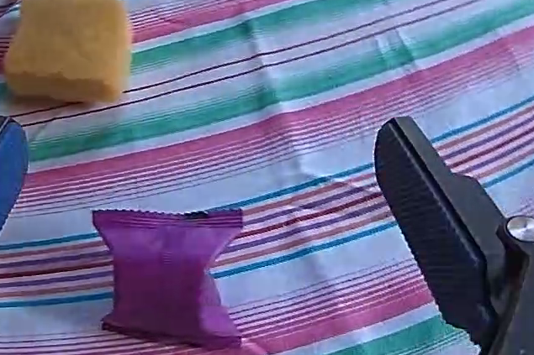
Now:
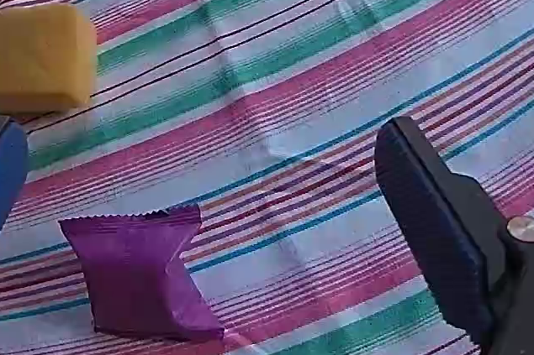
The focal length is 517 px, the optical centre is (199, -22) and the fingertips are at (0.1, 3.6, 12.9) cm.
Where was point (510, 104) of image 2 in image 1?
[528, 152]
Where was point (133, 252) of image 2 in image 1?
[171, 249]
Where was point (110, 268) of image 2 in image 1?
[144, 264]
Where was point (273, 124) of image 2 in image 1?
[307, 144]
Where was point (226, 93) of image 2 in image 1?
[263, 108]
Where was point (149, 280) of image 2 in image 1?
[187, 279]
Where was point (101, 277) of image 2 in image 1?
[132, 271]
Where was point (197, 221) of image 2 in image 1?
[238, 226]
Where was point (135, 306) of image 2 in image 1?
[163, 305]
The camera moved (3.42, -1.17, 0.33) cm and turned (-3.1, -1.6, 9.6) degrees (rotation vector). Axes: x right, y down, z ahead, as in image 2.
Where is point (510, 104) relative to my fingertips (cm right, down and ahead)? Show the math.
Same point in image 1: (528, 152)
Lens distortion: too large to triangulate
Depth ≈ 19.1 cm
Right of the camera ≈ 13.5 cm
Down from the camera ≈ 5.5 cm
From the fingertips = (right, down, depth) − fingertips = (13.5, 5.5, 19.1) − (0.1, 3.6, 12.9) = (13.4, 1.9, 6.2) cm
Would closing now pinch that exact spot? no
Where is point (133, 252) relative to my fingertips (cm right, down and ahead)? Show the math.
Same point in image 1: (171, 249)
Lens distortion: too large to triangulate
Depth ≈ 16.8 cm
Right of the camera ≈ -2.4 cm
Down from the camera ≈ 9.9 cm
From the fingertips = (right, down, depth) − fingertips = (-2.4, 9.9, 16.8) − (0.1, 3.6, 12.9) = (-2.5, 6.3, 3.9) cm
Would closing now pinch that exact spot? no
